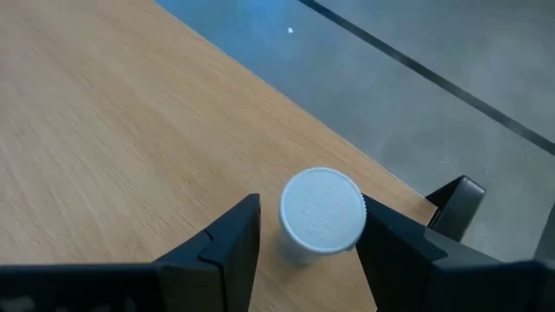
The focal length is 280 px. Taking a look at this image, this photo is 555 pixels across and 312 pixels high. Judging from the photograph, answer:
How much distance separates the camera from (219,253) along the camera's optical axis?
0.203ft

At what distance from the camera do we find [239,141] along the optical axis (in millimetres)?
160

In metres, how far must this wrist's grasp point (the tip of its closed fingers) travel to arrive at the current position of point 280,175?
0.05

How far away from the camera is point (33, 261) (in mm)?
125

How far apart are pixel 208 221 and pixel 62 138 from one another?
0.10m

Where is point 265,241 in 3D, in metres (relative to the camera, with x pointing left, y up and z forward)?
(0.009, -0.041, 0.137)

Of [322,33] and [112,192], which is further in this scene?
[322,33]

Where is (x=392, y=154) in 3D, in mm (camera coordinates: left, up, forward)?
(-454, 8, 1169)

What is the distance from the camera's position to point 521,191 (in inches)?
44.93

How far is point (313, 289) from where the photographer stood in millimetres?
130

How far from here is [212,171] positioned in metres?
0.15

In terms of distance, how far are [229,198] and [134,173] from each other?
2.04 inches

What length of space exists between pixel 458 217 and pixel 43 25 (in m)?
0.27

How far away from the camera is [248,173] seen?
152mm

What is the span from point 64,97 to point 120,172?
0.208ft

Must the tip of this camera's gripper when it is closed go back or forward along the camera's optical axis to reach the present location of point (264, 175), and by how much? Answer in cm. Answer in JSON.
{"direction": "forward", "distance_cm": 4.3}

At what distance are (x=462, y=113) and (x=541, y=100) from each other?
1.500ft

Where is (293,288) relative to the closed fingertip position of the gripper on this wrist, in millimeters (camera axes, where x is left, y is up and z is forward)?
(6, -42, 20)

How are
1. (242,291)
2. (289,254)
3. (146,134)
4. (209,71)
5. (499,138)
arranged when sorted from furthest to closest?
(499,138) > (209,71) > (146,134) > (289,254) > (242,291)

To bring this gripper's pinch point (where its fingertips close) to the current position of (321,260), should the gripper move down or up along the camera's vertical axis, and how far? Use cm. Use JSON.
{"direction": "down", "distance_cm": 3.2}

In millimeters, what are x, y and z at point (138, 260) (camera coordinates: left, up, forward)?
(67, -48, 129)

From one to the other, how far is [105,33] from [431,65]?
1.55m

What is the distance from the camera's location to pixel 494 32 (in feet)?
5.16

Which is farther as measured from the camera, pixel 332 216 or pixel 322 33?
pixel 322 33

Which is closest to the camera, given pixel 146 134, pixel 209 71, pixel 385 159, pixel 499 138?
pixel 146 134

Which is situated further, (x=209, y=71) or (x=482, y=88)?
(x=482, y=88)

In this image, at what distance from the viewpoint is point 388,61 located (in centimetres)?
140.2
